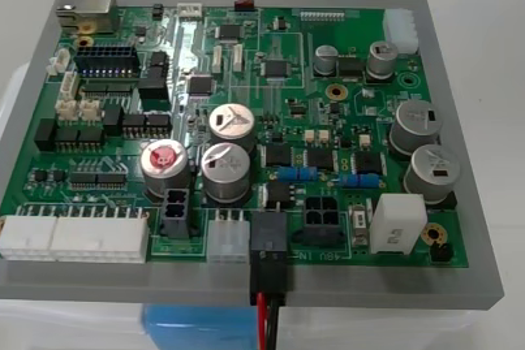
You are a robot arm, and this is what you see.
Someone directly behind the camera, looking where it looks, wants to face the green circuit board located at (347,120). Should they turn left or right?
Right.
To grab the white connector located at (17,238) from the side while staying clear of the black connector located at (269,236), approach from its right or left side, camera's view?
Left.
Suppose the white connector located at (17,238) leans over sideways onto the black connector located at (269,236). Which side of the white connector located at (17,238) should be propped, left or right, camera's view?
Right.
